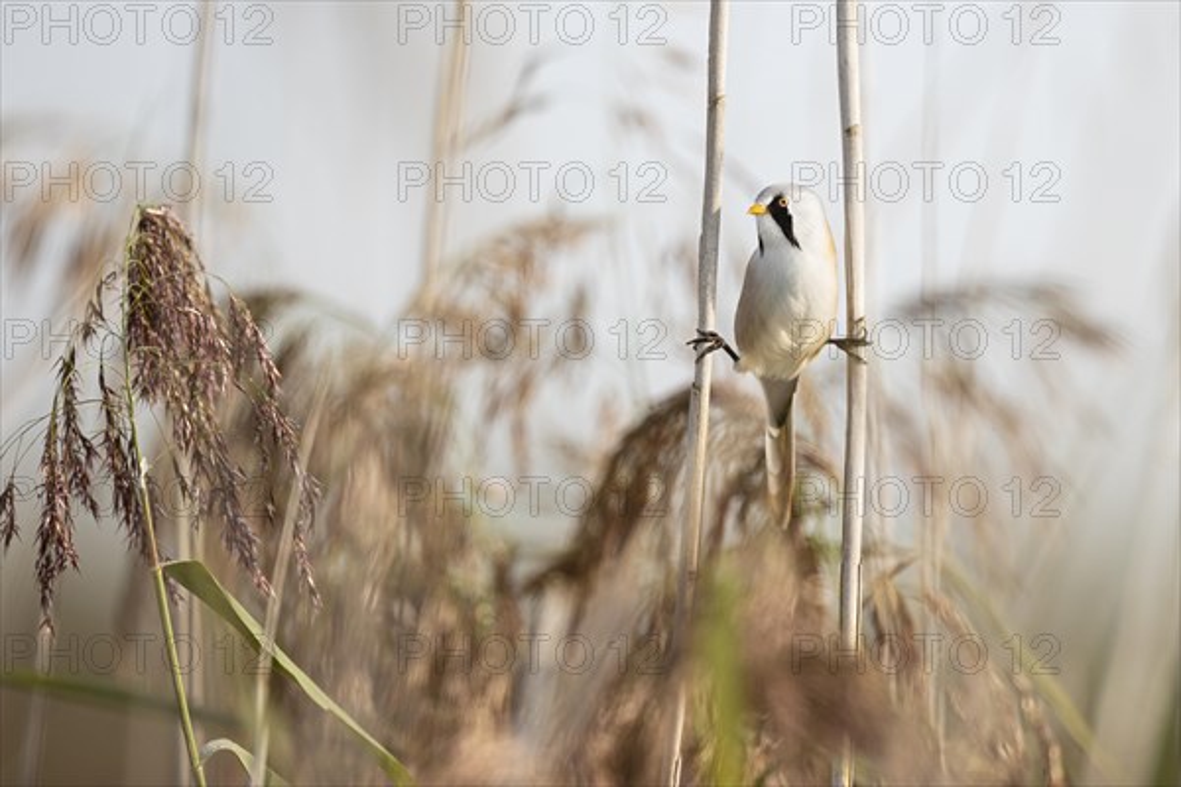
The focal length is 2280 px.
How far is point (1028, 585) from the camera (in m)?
1.008
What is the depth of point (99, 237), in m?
1.136
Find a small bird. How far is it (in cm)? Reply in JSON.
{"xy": [784, 313], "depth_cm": 95.3}
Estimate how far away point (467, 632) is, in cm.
108.2
